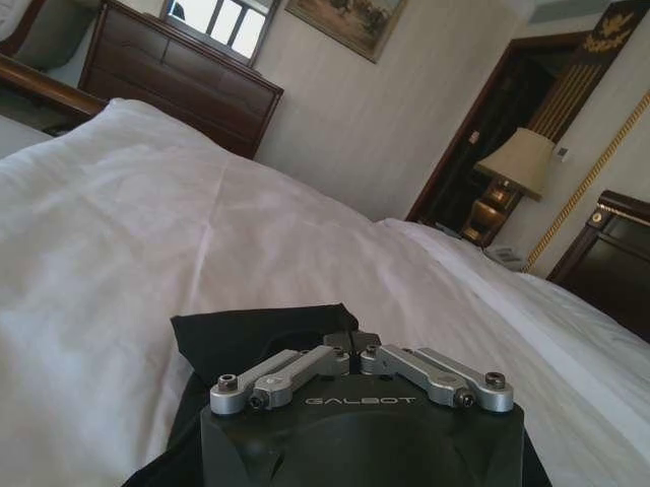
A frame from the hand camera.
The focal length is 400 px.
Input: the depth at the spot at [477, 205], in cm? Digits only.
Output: 246.8
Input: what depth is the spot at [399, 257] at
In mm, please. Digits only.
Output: 1090
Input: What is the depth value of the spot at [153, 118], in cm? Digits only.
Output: 114.9
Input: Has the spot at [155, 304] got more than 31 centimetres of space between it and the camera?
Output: Yep.
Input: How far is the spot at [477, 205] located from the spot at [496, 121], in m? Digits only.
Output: 1.354
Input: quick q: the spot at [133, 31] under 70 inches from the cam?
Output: Nope.
